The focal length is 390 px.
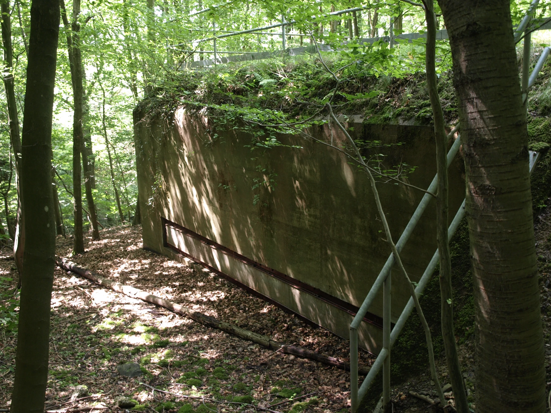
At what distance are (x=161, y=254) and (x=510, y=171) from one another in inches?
405

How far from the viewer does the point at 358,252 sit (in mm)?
5539

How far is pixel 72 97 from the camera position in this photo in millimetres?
16562

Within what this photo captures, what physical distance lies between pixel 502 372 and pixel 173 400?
354 centimetres

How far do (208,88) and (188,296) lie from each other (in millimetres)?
4404

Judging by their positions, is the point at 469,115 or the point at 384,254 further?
the point at 384,254

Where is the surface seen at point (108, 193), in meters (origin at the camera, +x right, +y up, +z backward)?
(-8.47, 0.64, -20.03)

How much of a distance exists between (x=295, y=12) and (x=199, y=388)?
419 centimetres

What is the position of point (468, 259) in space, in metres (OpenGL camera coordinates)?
(1.73, -0.48, -3.54)

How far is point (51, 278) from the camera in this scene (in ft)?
9.03

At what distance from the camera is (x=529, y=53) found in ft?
7.46

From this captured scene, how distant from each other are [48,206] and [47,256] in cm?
34

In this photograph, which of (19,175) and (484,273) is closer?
(484,273)

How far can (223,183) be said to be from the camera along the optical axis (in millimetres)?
8172

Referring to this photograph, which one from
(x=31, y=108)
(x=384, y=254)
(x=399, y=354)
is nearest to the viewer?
(x=31, y=108)

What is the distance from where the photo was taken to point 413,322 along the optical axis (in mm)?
3654

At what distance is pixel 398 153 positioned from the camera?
4848mm

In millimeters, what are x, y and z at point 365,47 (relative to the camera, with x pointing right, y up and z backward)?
(846, 1490, -3688)

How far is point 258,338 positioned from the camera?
613cm

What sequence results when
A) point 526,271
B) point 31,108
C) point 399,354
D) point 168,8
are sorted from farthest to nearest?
point 168,8 > point 399,354 > point 31,108 > point 526,271

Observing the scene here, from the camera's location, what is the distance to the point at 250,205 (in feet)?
24.8

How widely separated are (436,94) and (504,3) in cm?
50

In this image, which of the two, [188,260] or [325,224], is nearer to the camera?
[325,224]
